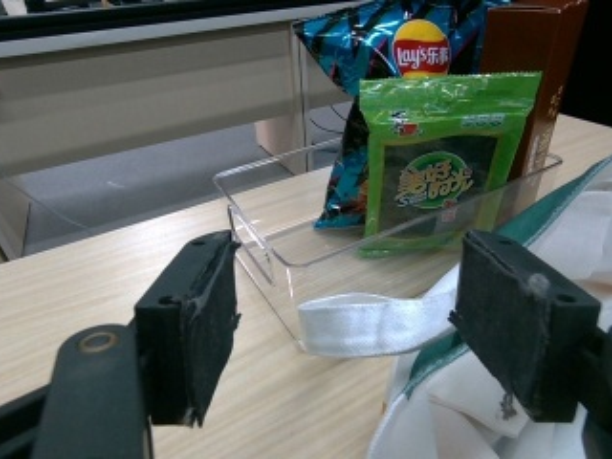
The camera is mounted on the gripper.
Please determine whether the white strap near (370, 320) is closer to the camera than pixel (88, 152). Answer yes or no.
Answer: yes
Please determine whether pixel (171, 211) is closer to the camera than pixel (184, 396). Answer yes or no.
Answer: no
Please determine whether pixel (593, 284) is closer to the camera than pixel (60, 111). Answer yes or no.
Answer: yes
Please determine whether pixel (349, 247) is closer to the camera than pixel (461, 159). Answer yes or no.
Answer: yes
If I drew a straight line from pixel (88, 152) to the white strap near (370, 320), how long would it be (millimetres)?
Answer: approx. 1479 millimeters
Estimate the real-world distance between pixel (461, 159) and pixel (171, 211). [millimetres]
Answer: approx. 1596 millimeters
